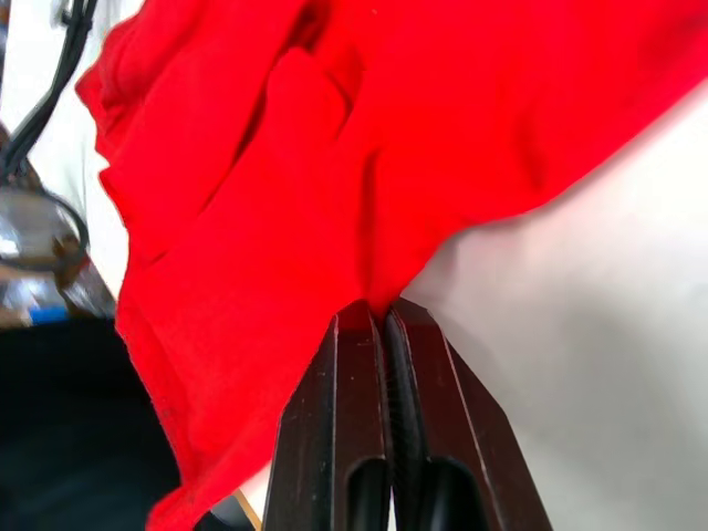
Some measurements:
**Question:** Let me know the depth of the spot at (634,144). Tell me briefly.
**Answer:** The camera is 3 inches from the spot at (634,144).

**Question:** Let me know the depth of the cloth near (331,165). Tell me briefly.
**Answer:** The camera is 4 inches from the cloth near (331,165).

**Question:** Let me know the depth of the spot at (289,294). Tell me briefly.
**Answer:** The camera is 5 inches from the spot at (289,294).

